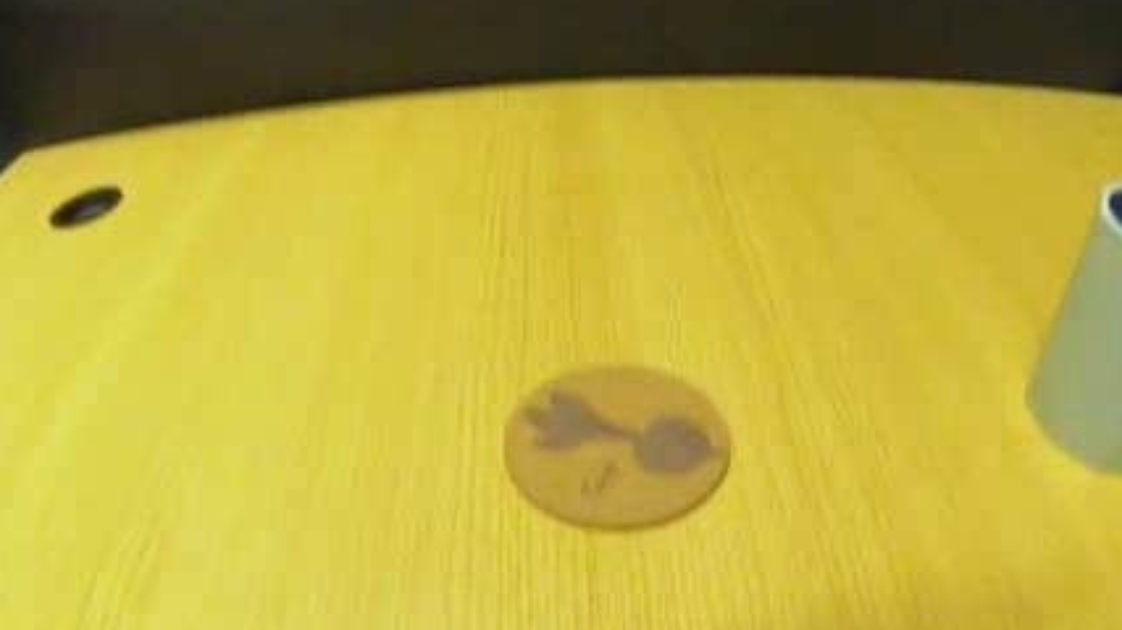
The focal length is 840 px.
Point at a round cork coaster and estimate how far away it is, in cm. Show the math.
Position in the image: (613, 431)
Endpoints: (505, 446), (726, 446)
Span in pixels = 726 - 505 = 221 px
True span ≈ 7.2 cm
Distance from the camera = focal length × true span / span in pixels = 840 × 7.2 / 221 = 27.4 cm
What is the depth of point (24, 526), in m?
0.271
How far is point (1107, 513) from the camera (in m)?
0.234
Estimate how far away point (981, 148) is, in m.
0.460
